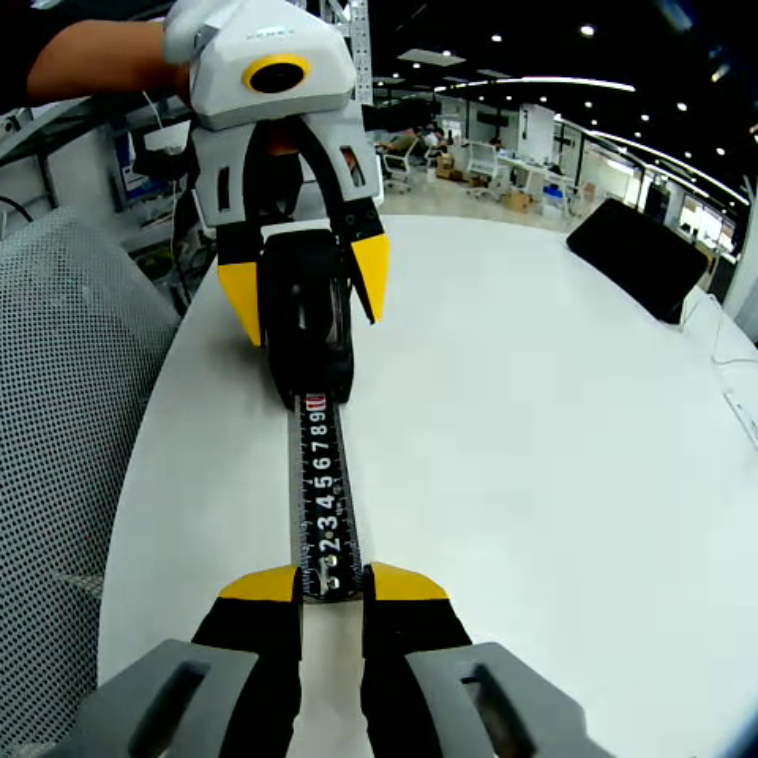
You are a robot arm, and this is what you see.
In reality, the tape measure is 0.9 inches wide.
